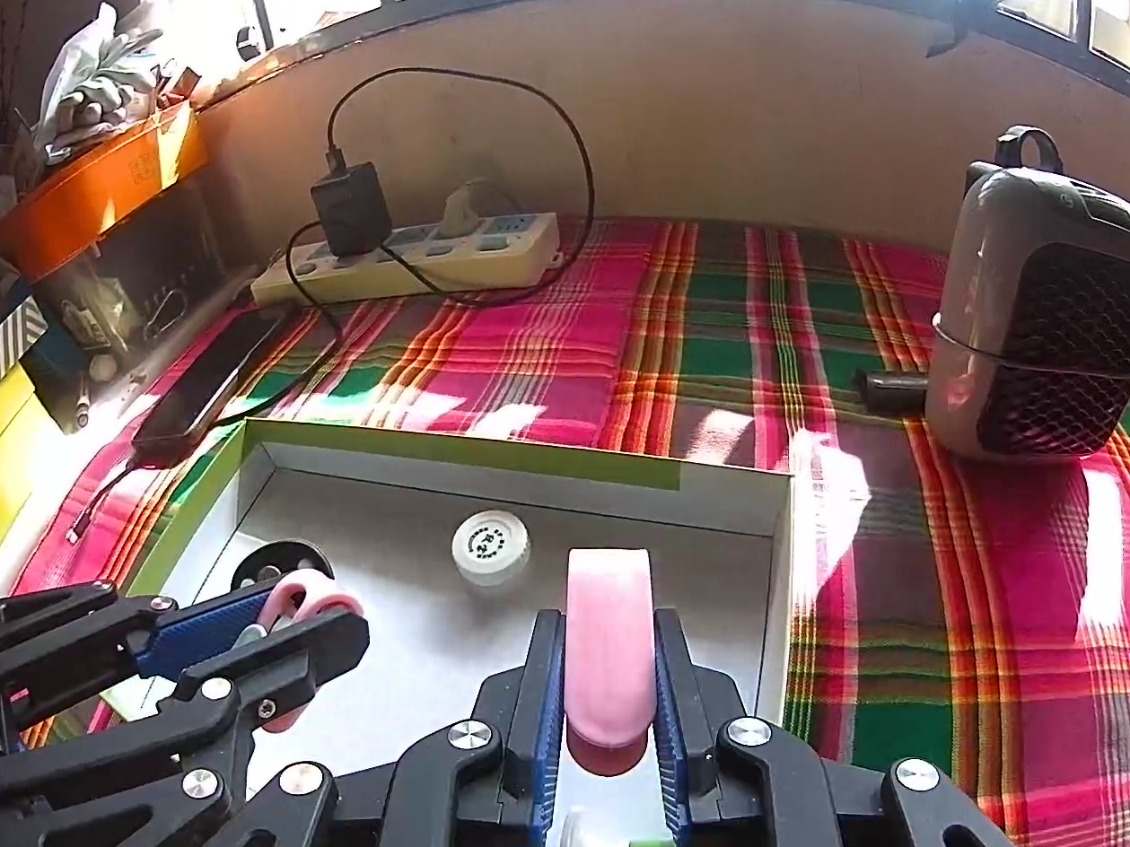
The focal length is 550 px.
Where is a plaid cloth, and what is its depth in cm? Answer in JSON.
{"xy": [1045, 633], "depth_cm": 15.5}
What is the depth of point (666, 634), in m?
0.107
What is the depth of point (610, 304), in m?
0.319
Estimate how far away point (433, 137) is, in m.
0.379
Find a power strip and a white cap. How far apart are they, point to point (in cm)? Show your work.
Power strip: pixel (512, 248), depth: about 33.1 cm
White cap: pixel (492, 540), depth: about 18.4 cm
Difference across the image: about 17.4 cm
Depth difference = 33.1 - 18.4 = 14.7 cm
Total distance = sqrt(difference across the image^2 + depth difference^2) = sqrt(17.4^2 + 14.7^2) = 22.8 cm
